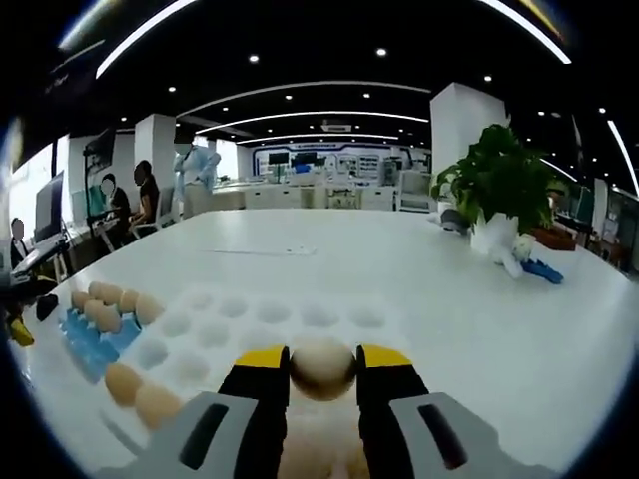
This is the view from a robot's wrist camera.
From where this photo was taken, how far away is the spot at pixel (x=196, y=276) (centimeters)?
37.2cm.

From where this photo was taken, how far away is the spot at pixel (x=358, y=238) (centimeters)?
61.8cm.

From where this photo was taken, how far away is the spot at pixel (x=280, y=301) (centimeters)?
25.4cm.

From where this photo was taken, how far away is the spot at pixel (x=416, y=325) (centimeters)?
24.7cm.

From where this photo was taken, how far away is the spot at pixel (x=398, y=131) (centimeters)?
529.4cm.

